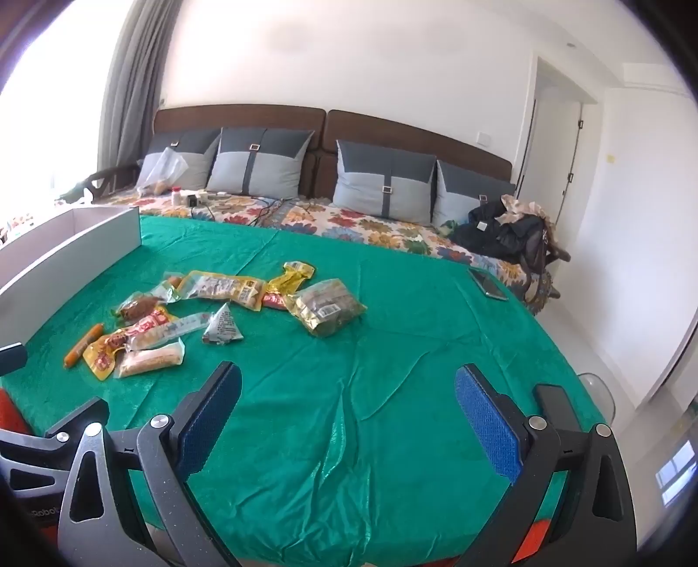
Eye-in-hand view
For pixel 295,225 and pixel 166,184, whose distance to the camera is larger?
Pixel 166,184
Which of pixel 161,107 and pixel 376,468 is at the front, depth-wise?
Pixel 376,468
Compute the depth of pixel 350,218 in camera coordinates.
1.27 m
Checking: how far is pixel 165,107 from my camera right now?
1.32 m
